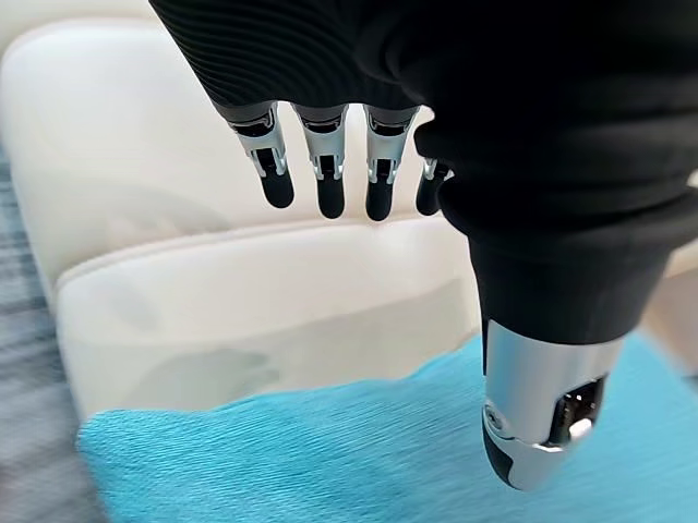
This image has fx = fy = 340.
Point (519, 318) has a depth from the camera of 63 millimeters.
Straight-line distance, point (638, 312) to point (519, 318): 19 millimeters.
Between point (285, 77) and point (335, 117), the object deeper in the scene is point (335, 117).
Looking through the camera, point (638, 312) is about 59 millimeters away.
Out of point (501, 308) and point (227, 95), the one further from the camera is point (227, 95).
Point (515, 376) sits 71 millimeters from the camera.
